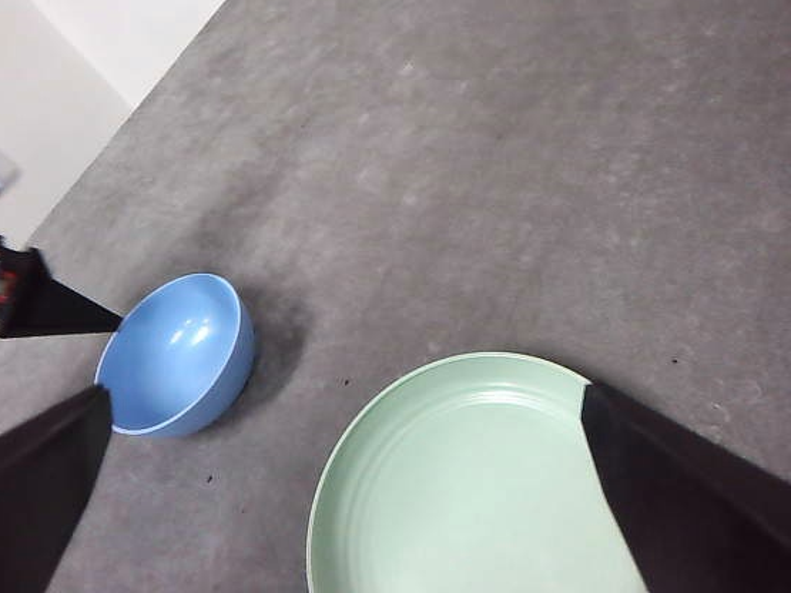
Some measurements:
[INFO] the bowl at pixel (176, 352)/the plate at pixel (478, 479) closer to jaws: the plate
